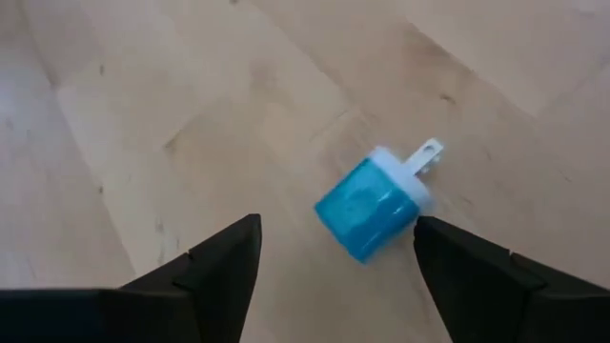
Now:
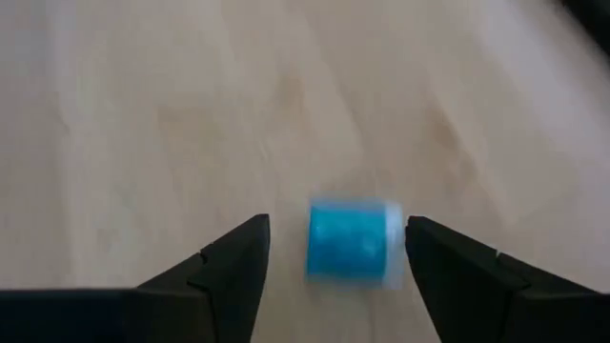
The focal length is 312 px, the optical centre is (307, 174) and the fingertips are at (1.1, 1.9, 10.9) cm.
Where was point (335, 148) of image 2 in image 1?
[320, 113]
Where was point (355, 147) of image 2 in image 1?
[338, 102]
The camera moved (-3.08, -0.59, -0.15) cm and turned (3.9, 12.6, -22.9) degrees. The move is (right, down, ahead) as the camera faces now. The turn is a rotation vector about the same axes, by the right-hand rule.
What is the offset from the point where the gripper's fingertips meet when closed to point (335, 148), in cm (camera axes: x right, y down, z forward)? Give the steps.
Same point in image 1: (320, 113)
Lens distortion: small
Corrected for the turn = (320, 113) rotated by (-3.9, -12.6, 22.9) degrees = (271, 130)
Shift in x = 271 - 335 = -64 px
Pixels from centre = 271 - 307 = -36 px
Depth = (focal length × move right - pixels from centre × move ahead) / shift = (312 × (-3.08) - (-36) × (-0.15)) / (-64) = (-960.96 - 5.4) / (-64) = -966.36 / (-64) = 15.1 cm
Right of the camera = (x - centre x) × depth / focal length = (335 - 307) × 15.1 / 312 = 1.4 cm
Down from the camera = (y - centre y) × depth / focal length = (148 - 174) × 15.1 / 312 = -1.3 cm
From the fingertips = (right, down, depth) - fingertips = (1.4, -1.3, 15.1) - (1.1, 1.9, 10.9) = (0.3, -3.2, 4.2) cm
Is that point where the fingertips would close? no
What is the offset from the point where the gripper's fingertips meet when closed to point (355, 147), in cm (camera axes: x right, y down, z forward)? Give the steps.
Same point in image 1: (338, 102)
Lens distortion: small
Corrected for the turn = (338, 102) rotated by (-3.9, -12.6, 22.9) degrees = (292, 128)
Shift in x = 292 - 355 = -63 px
Pixels from centre = 292 - 307 = -15 px
Depth = (focal length × move right - pixels from centre × move ahead) / shift = (312 × (-3.08) - (-15) × (-0.15)) / (-63) = (-960.96 - 2.25) / (-63) = -963.21 / (-63) = 15.3 cm
Right of the camera = (x - centre x) × depth / focal length = (355 - 307) × 15.3 / 312 = 2.4 cm
Down from the camera = (y - centre y) × depth / focal length = (147 - 174) × 15.3 / 312 = -1.3 cm
From the fingertips = (right, down, depth) - fingertips = (2.4, -1.3, 15.3) - (1.1, 1.9, 10.9) = (1.3, -3.2, 4.4) cm
Is that point where the fingertips would close? no
